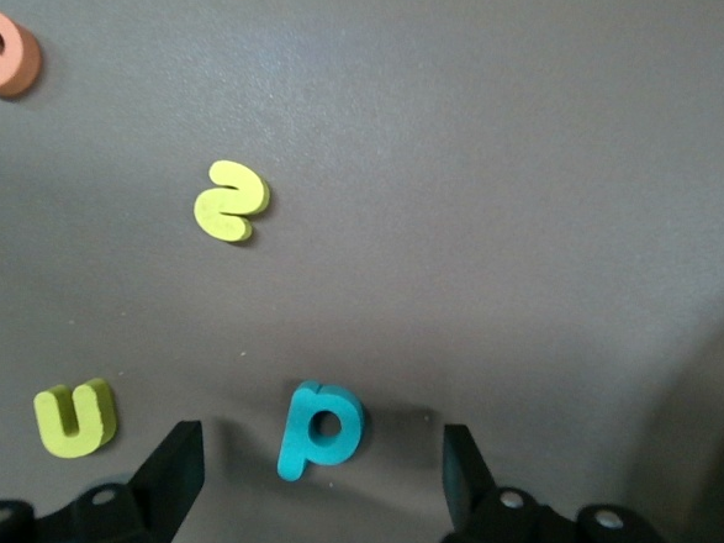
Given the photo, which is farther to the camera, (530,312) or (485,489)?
(530,312)

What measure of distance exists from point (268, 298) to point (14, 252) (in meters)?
0.09

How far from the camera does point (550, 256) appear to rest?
0.15 metres

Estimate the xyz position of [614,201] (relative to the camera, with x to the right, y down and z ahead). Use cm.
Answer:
(8.0, -2.2, 15.1)

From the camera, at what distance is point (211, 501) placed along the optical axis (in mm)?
166

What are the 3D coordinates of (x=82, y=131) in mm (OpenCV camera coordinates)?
(-97, -49, 163)

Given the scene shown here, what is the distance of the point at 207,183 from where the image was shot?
0.16 metres

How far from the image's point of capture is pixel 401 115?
0.15m

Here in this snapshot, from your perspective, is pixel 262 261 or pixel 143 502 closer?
pixel 143 502

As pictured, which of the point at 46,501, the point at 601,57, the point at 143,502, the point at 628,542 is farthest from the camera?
the point at 46,501

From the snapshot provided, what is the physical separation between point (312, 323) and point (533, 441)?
0.269ft

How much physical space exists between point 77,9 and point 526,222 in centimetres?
16.8

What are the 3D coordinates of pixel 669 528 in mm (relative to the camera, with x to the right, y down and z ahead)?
(98, 82, 152)

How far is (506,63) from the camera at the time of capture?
0.15m

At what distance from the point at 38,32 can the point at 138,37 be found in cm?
3.6

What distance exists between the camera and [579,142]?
15.1cm

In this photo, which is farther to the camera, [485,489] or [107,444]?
[107,444]

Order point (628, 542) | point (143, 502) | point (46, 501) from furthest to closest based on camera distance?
point (46, 501), point (143, 502), point (628, 542)

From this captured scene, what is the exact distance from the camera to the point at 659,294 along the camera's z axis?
0.15 metres

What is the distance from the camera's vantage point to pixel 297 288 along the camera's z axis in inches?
6.30

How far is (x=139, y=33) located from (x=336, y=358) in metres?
0.13

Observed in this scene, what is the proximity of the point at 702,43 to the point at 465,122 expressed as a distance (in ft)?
0.25

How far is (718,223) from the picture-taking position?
5.85 inches
